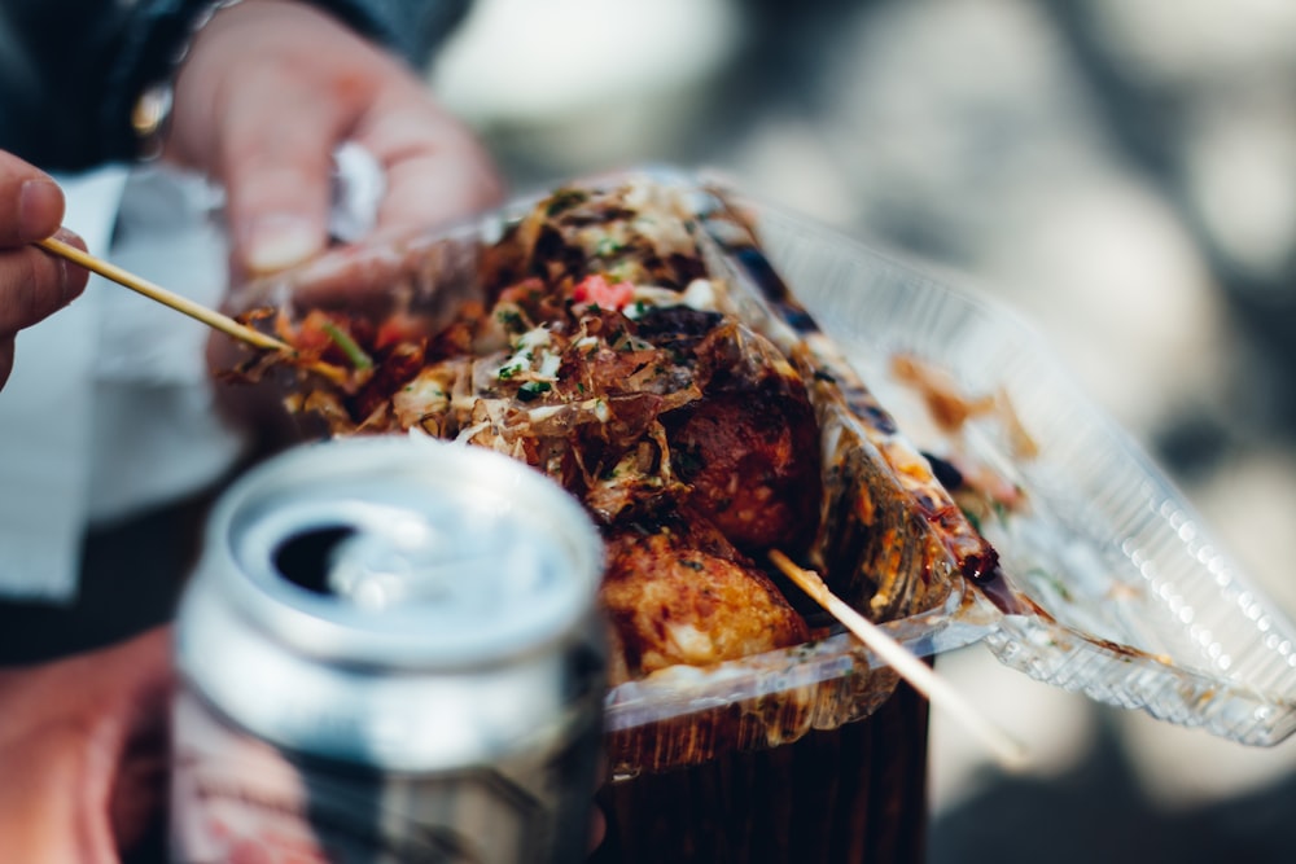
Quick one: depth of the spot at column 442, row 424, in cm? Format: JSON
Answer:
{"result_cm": 34.5}
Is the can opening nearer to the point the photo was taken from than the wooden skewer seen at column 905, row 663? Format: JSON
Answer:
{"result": true}
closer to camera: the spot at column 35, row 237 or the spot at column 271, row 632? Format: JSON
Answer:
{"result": "spot at column 271, row 632"}
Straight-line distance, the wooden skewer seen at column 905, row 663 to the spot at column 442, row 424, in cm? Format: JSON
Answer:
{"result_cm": 11.3}
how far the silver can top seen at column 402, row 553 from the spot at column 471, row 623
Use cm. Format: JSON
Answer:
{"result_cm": 1.7}
